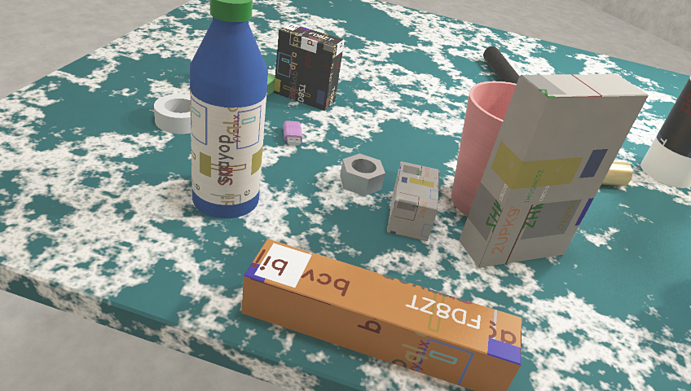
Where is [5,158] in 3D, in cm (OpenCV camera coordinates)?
(-30.7, -3.3, 49.1)

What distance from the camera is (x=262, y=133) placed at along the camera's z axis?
0.45 metres

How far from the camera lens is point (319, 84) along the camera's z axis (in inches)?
25.10

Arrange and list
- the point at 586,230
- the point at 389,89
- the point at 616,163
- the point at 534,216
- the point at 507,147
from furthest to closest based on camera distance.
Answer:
the point at 389,89 → the point at 616,163 → the point at 586,230 → the point at 534,216 → the point at 507,147

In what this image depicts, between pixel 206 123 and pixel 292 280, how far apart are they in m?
0.14

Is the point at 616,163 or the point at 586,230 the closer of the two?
the point at 586,230

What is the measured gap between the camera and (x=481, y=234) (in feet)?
1.51

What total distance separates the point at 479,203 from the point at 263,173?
208 mm

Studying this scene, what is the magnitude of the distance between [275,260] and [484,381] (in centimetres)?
16.3

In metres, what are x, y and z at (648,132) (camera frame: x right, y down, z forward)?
(0.415, -0.087, 0.747)

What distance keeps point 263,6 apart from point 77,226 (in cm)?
59.2

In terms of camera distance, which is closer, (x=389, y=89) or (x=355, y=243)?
(x=355, y=243)

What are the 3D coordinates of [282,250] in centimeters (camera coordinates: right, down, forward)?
(-4.6, 4.0, 39.3)

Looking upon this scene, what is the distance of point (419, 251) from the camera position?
475 millimetres

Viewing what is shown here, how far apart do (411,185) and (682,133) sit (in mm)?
342

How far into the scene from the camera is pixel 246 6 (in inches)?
15.05

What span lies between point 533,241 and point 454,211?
3.36 inches

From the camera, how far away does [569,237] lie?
0.49m

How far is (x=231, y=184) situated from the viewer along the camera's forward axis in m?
0.45

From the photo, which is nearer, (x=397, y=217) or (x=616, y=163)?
(x=397, y=217)

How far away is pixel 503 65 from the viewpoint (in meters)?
0.80

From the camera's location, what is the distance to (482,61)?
866 mm

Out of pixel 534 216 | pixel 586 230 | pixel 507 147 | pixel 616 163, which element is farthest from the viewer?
pixel 616 163
